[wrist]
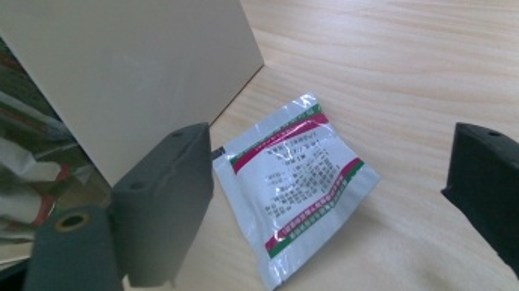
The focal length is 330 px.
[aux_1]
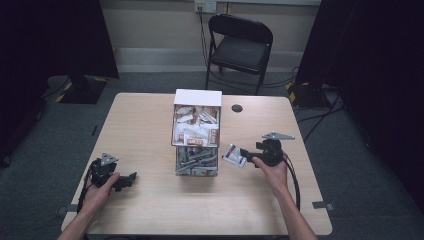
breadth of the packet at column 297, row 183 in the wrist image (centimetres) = 7
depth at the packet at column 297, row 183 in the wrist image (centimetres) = 17
